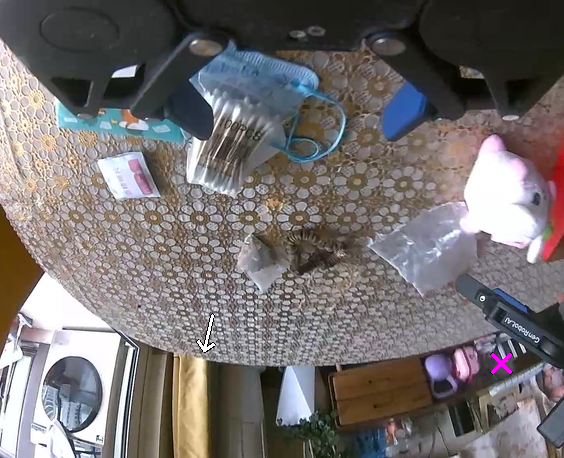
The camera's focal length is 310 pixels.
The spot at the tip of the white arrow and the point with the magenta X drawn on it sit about 1.92 m from each other.
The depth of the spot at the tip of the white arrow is 0.52 m.
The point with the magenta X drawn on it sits 1.48 m from the camera.
